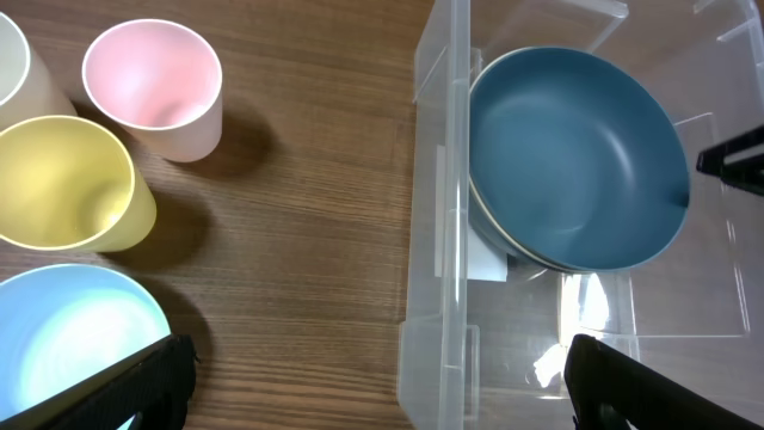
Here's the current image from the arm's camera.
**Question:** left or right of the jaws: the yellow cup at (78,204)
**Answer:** left

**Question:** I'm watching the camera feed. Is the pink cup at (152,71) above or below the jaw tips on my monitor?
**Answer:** above

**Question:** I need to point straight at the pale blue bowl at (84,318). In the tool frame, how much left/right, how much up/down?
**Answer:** left by 20.7 cm, down by 10.8 cm

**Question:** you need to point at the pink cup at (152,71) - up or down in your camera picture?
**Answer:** up

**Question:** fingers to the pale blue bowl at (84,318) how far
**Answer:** approximately 27.0 cm

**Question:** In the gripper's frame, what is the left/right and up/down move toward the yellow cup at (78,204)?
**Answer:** left by 21.7 cm, down by 4.1 cm

